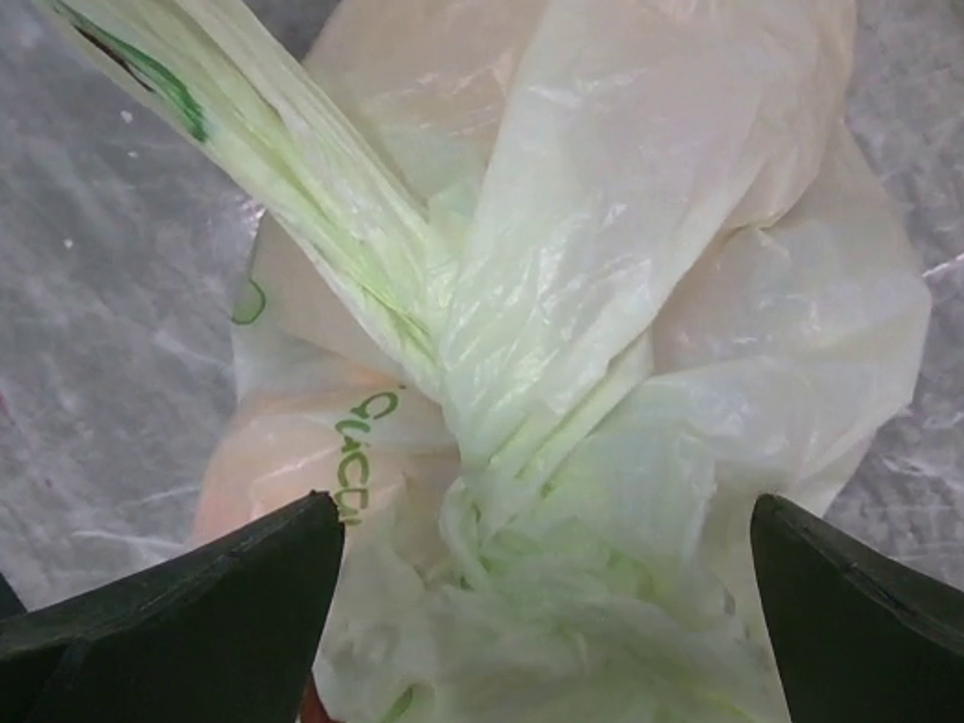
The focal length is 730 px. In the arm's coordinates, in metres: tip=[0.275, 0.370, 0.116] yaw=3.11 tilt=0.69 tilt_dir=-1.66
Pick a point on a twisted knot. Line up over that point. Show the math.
Twisted knot: at (482, 519)
Where the gripper would land: (542, 512)
Error right in the picture ≈ -0.012 m
Error up in the picture ≈ 0.002 m
Picture right, in the arm's axes = (cos(yaw), sin(yaw)) = (cos(3.11), sin(3.11)) = (-1.000, 0.032)
Picture up, in the arm's axes = (-sin(yaw), cos(yaw)) = (-0.032, -1.000)
Move = error right × picture right + error up × picture up = -0.012 × (-1.000, 0.032) + 0.002 × (-0.032, -1.000) = (0.012, -0.002) m
Target = tip + move = (0.275, 0.370) + (0.012, -0.002) = (0.287, 0.368) m
Length of the move = √(0.012² + (-0.002)²) = 0.012 m
Lined up before moving (within 0.02 m)? 0.012 < 0.02, so yes
